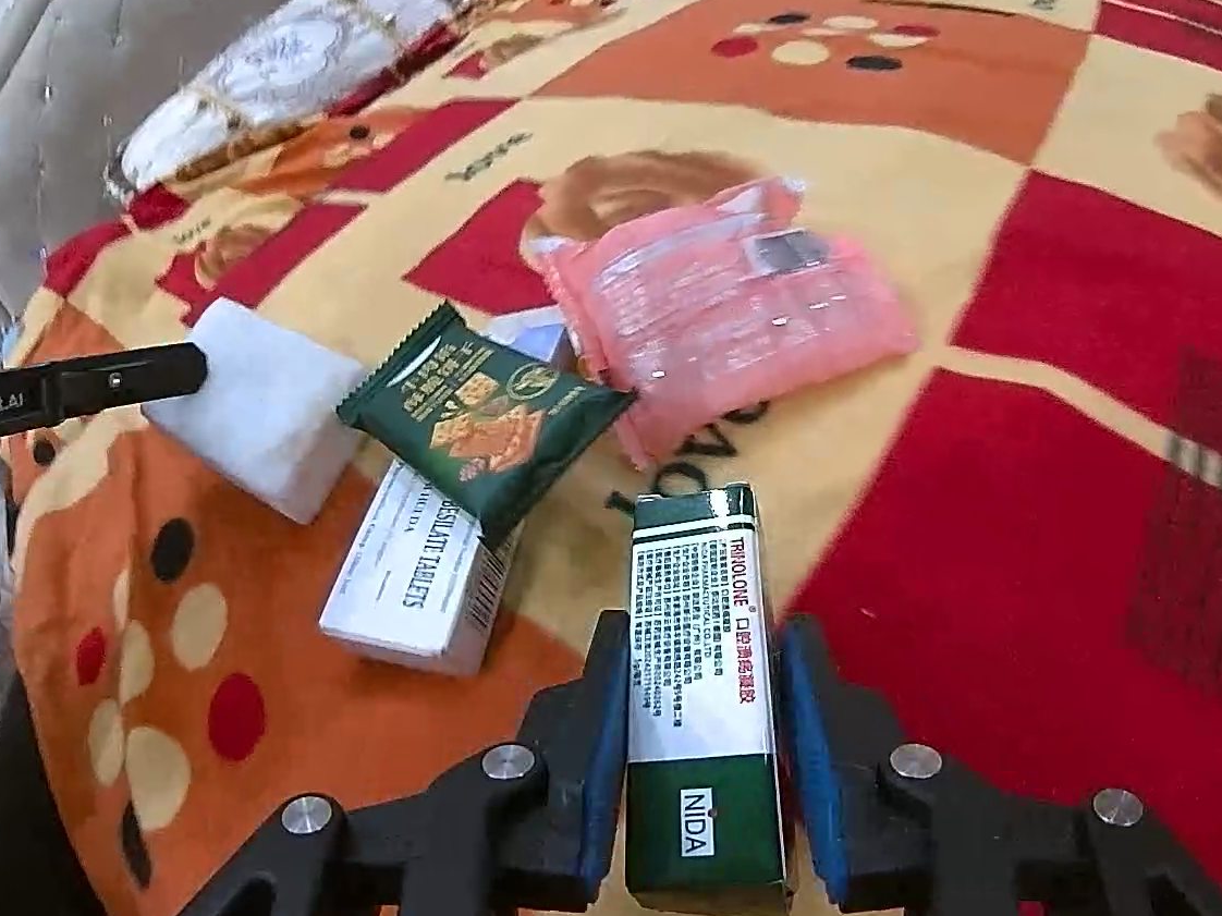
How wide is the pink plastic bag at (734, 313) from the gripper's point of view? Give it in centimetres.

approx. 6.2 cm

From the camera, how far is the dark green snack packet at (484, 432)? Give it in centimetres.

approx. 16.7 cm

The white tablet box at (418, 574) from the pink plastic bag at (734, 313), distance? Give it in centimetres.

approx. 11.0 cm

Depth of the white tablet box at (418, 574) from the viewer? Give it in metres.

approx. 0.161 m

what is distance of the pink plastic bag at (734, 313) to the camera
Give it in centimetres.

approx. 18.4 cm

